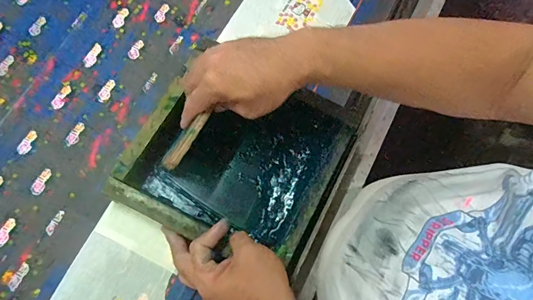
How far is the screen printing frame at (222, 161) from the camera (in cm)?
48.1
